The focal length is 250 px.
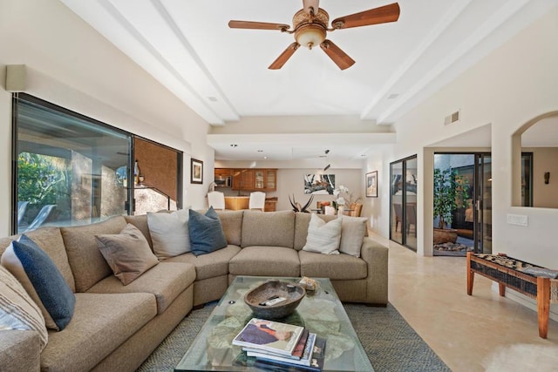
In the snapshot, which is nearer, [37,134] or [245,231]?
[37,134]

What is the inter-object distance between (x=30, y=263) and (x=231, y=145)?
5288 mm

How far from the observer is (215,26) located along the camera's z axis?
2740mm

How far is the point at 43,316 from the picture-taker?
47.6 inches

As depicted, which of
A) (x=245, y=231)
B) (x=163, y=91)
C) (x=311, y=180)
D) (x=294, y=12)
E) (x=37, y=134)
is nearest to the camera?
(x=37, y=134)

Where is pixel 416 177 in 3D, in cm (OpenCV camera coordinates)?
(262, -17, 482)

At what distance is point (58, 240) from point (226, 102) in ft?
12.4

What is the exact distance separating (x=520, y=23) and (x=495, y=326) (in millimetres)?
2875

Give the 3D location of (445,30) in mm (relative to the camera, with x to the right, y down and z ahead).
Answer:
(1724, -1620, 2619)

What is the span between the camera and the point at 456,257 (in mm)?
4473

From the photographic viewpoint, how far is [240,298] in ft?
6.06

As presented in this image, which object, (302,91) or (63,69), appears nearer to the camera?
(63,69)

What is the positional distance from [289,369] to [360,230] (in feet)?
6.20

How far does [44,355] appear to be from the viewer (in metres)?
1.06

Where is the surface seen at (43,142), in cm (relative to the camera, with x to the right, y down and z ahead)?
(-207, -38, 221)

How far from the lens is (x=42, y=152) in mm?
2199

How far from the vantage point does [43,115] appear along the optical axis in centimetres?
218

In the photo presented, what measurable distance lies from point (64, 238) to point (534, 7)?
4323 millimetres

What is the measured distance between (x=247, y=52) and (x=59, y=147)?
232cm

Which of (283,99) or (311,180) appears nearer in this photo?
(283,99)

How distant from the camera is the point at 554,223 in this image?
2322 mm

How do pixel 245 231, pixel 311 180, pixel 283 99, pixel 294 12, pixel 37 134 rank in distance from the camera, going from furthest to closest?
pixel 311 180 > pixel 283 99 > pixel 245 231 > pixel 294 12 > pixel 37 134

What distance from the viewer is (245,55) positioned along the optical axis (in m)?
3.33
